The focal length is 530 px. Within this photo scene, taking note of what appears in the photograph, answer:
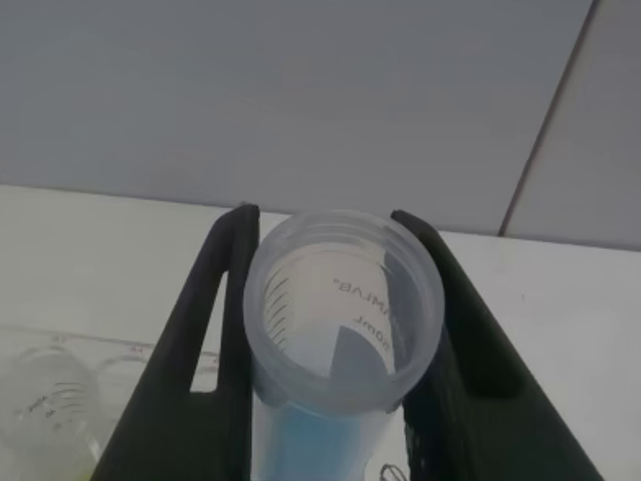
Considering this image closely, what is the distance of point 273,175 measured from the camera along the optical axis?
0.381 metres

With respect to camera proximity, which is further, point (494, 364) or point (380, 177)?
point (380, 177)

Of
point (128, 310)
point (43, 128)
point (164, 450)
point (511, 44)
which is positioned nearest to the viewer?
point (164, 450)

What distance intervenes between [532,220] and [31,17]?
35.7cm

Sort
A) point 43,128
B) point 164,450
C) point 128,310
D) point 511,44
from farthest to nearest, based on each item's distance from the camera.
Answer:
point 43,128 > point 128,310 > point 511,44 > point 164,450

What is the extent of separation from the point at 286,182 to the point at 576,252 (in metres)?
0.212

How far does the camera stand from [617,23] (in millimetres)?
293

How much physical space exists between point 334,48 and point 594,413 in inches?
9.88

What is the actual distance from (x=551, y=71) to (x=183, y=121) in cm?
22.9

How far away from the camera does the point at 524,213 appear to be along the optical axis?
0.385 m

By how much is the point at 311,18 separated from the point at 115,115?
5.98 inches

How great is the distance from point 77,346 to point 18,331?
1.72 inches

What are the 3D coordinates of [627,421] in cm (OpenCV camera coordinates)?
(16.4, 9.8, 29.6)

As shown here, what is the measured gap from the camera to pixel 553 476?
6.9 cm

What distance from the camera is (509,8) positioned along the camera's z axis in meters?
0.293

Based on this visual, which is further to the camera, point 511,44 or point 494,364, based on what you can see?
point 511,44

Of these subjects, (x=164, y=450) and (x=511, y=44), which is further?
(x=511, y=44)

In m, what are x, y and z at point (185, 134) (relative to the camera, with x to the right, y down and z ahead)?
(-0.094, -0.073, 0.364)

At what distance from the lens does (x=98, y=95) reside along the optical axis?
349 mm

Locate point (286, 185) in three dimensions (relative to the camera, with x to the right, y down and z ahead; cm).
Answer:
(-2.5, -3.9, 38.5)

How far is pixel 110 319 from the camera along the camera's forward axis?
1.060ft

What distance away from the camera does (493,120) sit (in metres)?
0.338

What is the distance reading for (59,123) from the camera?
366 mm
